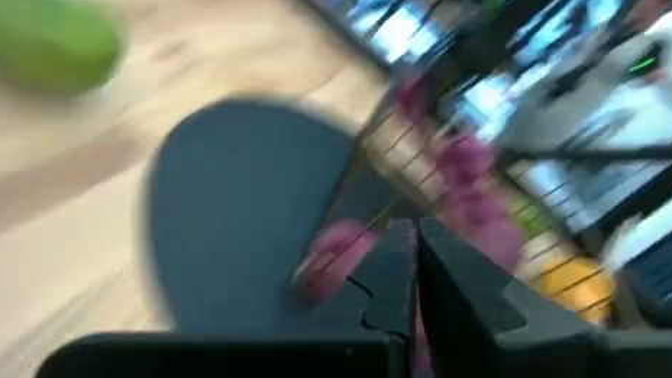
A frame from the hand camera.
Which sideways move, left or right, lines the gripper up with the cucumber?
left

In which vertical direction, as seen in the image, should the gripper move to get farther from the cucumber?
down

